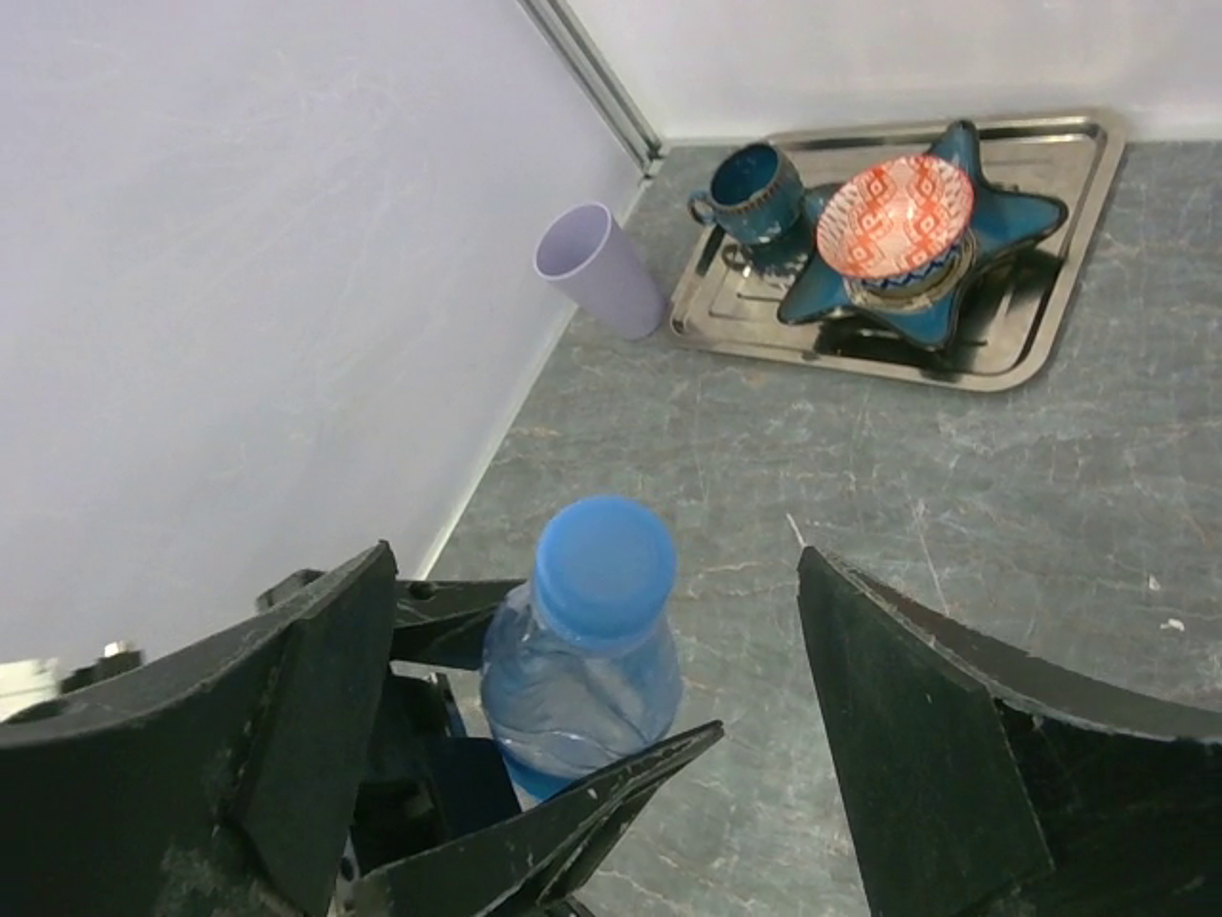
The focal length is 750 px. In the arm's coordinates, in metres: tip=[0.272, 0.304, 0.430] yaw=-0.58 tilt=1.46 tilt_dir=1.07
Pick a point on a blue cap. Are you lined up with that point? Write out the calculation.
Blue cap: pixel (604, 558)
Where the gripper would land, going straight down: (648, 596)
Gap right in the image: about -0.008 m
Gap up in the image: about 0.009 m
Image right, in the arm's axes = (cos(yaw), sin(yaw)) = (cos(-0.58), sin(-0.58)) = (0.836, -0.548)
Image up, in the arm's axes = (-sin(yaw), cos(yaw)) = (0.548, 0.836)
Move = gap right * image right + gap up * image up = -0.008 * (0.836, -0.548) + 0.009 * (0.548, 0.836) = (-0.002, 0.012) m
Goal = tip + move = (0.272, 0.304) + (-0.002, 0.012) = (0.270, 0.316) m
Distance to move = sqrt((-0.002)^2 + 0.012^2) = 0.012 m
Lined up (within 0.02 m)? 0.012 < 0.02, so yes
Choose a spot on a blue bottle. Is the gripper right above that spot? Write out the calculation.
Blue bottle: pixel (583, 686)
Where the gripper would land, going straight down: (648, 596)
Gap right in the image: about -0.042 m
Gap up in the image: about -0.005 m
Image right, in the arm's axes = (cos(yaw), sin(yaw)) = (cos(-0.58), sin(-0.58)) = (0.836, -0.548)
Image up, in the arm's axes = (-sin(yaw), cos(yaw)) = (0.548, 0.836)
Move = gap right * image right + gap up * image up = -0.042 * (0.836, -0.548) + (-0.005) * (0.548, 0.836) = (-0.038, 0.019) m
Goal = tip + move = (0.272, 0.304) + (-0.038, 0.019) = (0.234, 0.323) m
Distance to move = sqrt((-0.038)^2 + 0.019^2) = 0.042 m
Lined up (within 0.02 m)? 0.042 >= 0.02, so no
